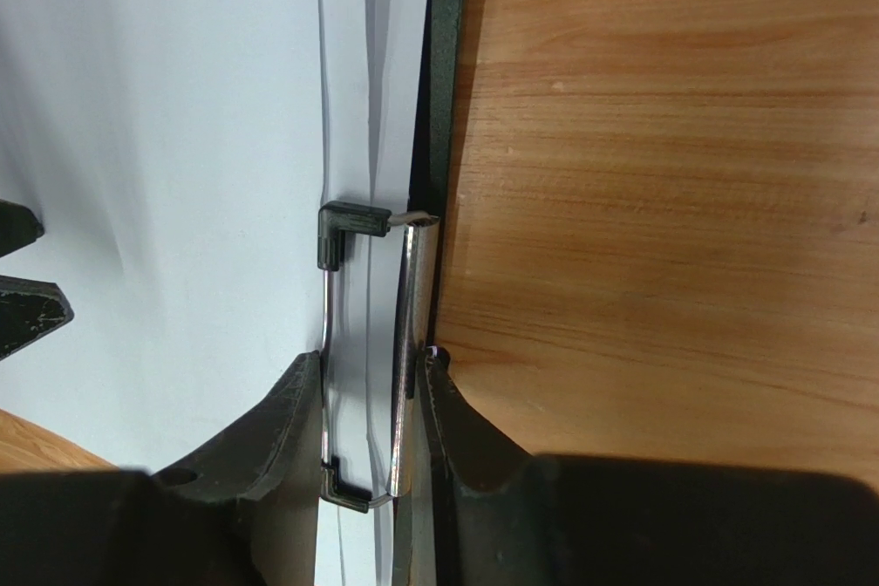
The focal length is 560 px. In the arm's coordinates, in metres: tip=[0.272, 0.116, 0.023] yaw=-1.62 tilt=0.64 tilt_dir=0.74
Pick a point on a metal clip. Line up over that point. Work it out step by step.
Metal clip: at (411, 320)
Spot straight below the gripper: (372, 357)
Offset right in the picture ≈ 0.012 m
Offset up in the picture ≈ 0.015 m
Picture right, in the arm's axes = (cos(yaw), sin(yaw)) = (cos(-1.62), sin(-1.62)) = (-0.049, -0.999)
Picture up, in the arm's axes = (-sin(yaw), cos(yaw)) = (0.999, -0.049)
Move = offset right × picture right + offset up × picture up = 0.012 × (-0.049, -0.999) + 0.015 × (0.999, -0.049) = (0.014, -0.013) m
Target = tip + move = (0.272, 0.116) + (0.014, -0.013) = (0.286, 0.103) m
Length of the move = √(0.014² + (-0.013)²) = 0.019 m
Already lined up (within 0.02 m)? 0.019 < 0.02, so yes
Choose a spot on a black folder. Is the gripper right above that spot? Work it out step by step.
Black folder: at (443, 97)
Spot straight below the gripper: (372, 357)
Offset right in the picture ≈ 0.017 m
Offset up in the picture ≈ 0.068 m
Picture right, in the arm's axes = (cos(yaw), sin(yaw)) = (cos(-1.62), sin(-1.62)) = (-0.049, -0.999)
Picture up, in the arm's axes = (-sin(yaw), cos(yaw)) = (0.999, -0.049)
Move = offset right × picture right + offset up × picture up = 0.017 × (-0.049, -0.999) + 0.068 × (0.999, -0.049) = (0.067, -0.020) m
Target = tip + move = (0.272, 0.116) + (0.067, -0.020) = (0.339, 0.096) m
Length of the move = √(0.067² + (-0.020)²) = 0.070 m
Lined up (within 0.02 m)? 0.070 ≥ 0.02, so no
